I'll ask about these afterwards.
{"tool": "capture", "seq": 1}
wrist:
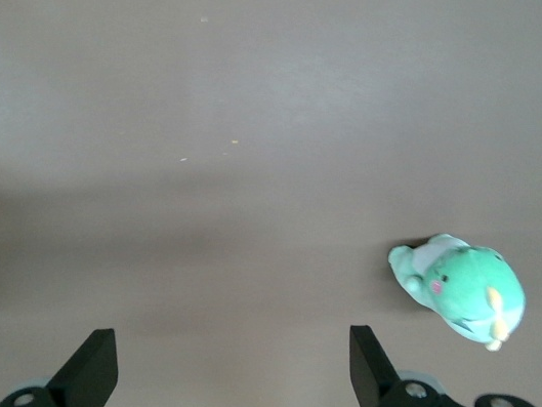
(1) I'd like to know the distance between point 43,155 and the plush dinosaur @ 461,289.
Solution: 0.592 m or so.
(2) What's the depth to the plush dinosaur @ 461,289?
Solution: I'd say 0.453 m.
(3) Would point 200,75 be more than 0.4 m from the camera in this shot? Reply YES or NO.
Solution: YES
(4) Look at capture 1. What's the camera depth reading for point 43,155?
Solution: Roughly 0.577 m.
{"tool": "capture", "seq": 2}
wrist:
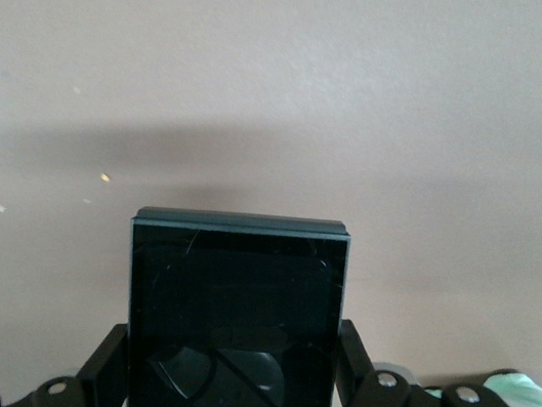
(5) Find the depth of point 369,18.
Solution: Looks like 0.256 m.
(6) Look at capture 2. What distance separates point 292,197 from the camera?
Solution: Looks like 0.283 m.
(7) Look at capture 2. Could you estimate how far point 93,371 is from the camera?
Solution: 0.118 m.
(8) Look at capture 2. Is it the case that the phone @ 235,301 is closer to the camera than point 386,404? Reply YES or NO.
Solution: NO
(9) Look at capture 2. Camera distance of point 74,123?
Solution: Close to 0.266 m.
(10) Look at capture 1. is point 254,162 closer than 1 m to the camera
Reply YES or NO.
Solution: YES
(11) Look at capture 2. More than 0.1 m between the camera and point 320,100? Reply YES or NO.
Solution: YES
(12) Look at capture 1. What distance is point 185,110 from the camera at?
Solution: That's 0.571 m.
